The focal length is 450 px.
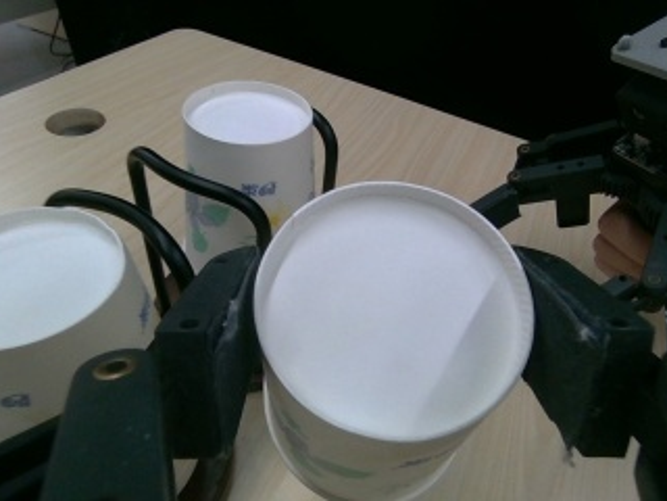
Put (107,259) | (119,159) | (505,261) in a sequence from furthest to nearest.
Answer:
(119,159) → (107,259) → (505,261)

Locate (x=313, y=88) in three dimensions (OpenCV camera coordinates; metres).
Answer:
(-0.023, -0.184, 0.516)

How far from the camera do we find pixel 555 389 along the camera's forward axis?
0.260 feet

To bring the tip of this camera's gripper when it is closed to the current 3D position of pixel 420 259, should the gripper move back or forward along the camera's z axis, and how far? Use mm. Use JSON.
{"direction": "back", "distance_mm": 23}

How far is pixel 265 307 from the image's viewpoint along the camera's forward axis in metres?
0.086

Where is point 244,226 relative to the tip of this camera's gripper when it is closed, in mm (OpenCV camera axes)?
(-49, -18, 79)

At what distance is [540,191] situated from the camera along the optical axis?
25.4cm

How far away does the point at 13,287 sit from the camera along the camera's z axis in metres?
0.123

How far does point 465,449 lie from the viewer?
9.53 inches

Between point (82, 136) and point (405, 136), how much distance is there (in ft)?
0.990

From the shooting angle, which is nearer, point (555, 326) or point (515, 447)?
point (555, 326)

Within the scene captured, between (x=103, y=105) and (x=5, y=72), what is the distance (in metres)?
1.614

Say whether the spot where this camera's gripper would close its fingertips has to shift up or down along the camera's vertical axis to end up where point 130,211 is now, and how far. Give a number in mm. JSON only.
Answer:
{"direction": "up", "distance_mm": 21}

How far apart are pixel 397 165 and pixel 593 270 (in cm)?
18.8

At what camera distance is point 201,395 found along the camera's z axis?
71mm

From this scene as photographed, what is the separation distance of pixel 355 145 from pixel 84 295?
0.350 metres

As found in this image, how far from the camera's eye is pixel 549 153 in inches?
10.23

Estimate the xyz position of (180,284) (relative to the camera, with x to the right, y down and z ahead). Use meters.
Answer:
(-0.050, 0.011, 0.150)

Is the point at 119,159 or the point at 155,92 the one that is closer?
the point at 119,159

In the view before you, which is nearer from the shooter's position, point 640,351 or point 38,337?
point 640,351

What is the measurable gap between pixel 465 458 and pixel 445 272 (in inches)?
7.44

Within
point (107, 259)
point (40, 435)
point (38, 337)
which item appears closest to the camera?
point (40, 435)

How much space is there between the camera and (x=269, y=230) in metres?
0.174

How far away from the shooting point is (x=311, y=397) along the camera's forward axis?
7.9cm

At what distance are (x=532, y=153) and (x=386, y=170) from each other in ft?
0.556

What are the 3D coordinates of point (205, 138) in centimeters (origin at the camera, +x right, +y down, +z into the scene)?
(-4.9, -4.2, 17.2)

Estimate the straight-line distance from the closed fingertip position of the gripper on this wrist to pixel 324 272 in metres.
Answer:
0.027
